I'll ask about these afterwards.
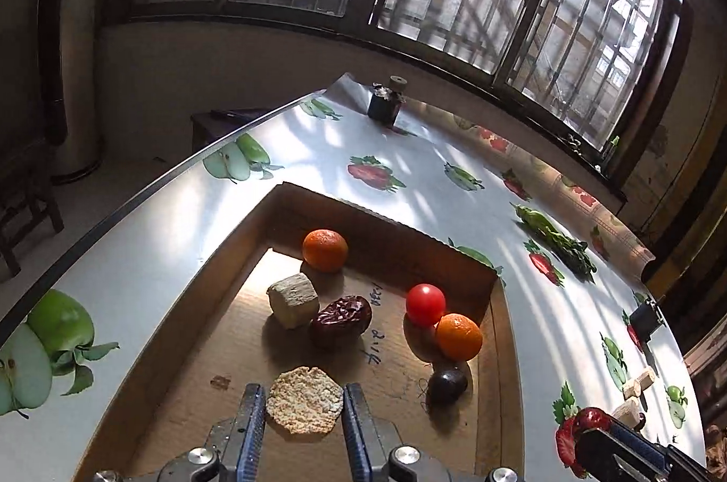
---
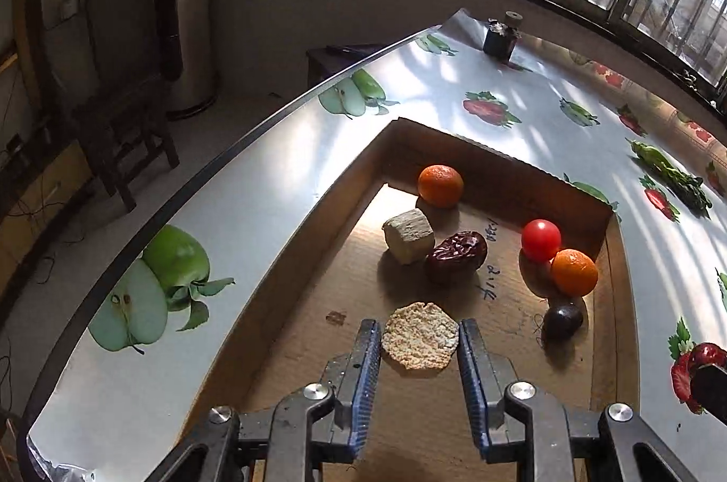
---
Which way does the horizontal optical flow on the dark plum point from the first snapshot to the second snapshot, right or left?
Right
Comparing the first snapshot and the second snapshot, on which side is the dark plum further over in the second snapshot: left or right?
Right
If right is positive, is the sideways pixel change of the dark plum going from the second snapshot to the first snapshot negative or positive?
Negative
